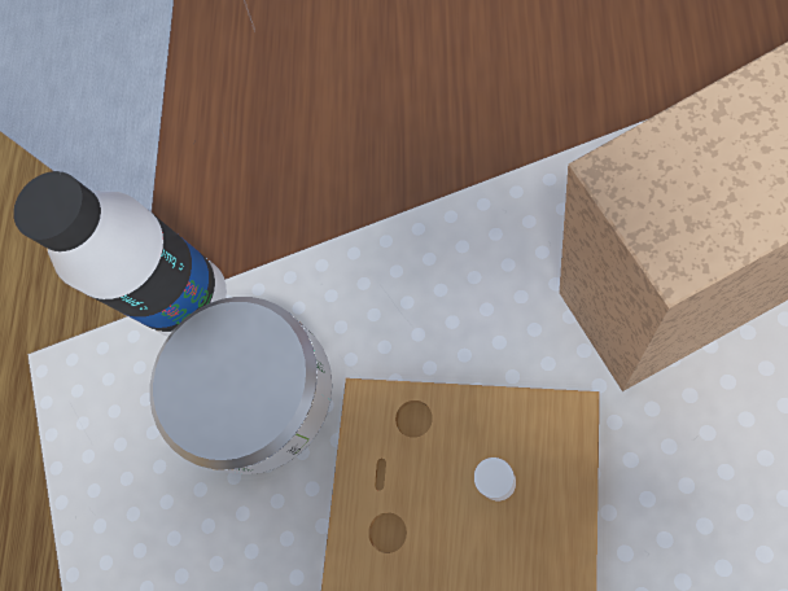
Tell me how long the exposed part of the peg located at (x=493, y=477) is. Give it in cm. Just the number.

2.8

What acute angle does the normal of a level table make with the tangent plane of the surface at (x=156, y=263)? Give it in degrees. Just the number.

1

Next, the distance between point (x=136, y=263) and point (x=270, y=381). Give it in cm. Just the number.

8.0

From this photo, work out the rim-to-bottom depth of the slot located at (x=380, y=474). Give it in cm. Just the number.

0.3

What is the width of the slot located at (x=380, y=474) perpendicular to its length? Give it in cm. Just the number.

0.5

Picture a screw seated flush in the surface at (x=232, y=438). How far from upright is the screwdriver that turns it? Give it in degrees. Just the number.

0

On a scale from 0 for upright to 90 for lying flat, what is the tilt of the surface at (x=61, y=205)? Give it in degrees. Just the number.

90

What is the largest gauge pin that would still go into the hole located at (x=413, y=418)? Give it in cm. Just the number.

1.8

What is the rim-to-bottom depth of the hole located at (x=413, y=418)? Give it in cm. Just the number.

0.6

